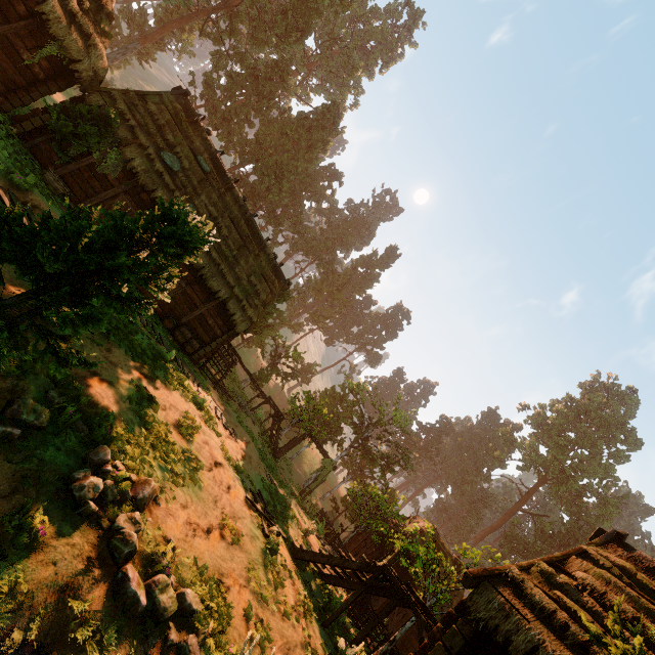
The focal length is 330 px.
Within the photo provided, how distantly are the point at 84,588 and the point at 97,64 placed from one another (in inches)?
693

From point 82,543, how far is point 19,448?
1.55 metres

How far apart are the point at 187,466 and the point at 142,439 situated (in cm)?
173

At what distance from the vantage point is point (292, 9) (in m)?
38.5

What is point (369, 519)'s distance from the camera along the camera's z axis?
1966 centimetres

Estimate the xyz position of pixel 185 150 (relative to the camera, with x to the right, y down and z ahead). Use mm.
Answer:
(-7480, -9316, 17281)

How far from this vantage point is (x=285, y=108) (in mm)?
41500

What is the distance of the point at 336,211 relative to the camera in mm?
62281

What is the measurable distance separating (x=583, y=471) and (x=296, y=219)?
59770mm

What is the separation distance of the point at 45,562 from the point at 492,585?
23.9ft

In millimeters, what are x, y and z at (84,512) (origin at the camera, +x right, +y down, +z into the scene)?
(-3366, 2558, 4535)

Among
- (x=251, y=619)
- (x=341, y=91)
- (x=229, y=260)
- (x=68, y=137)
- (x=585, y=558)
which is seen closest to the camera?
(x=251, y=619)

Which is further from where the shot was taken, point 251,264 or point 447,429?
point 447,429

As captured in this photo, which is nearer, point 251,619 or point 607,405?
point 251,619

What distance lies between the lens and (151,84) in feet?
252

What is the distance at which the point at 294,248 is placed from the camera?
193 ft

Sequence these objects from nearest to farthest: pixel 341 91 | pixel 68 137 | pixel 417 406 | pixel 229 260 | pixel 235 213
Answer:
pixel 68 137
pixel 229 260
pixel 235 213
pixel 341 91
pixel 417 406

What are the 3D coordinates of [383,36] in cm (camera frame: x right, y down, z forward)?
(973, -5082, 5716)

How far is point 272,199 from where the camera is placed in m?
44.2

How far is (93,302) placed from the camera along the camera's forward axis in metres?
9.10

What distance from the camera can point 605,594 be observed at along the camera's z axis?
700cm

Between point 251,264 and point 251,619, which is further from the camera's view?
point 251,264

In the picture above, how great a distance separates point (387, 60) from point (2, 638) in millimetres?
78143
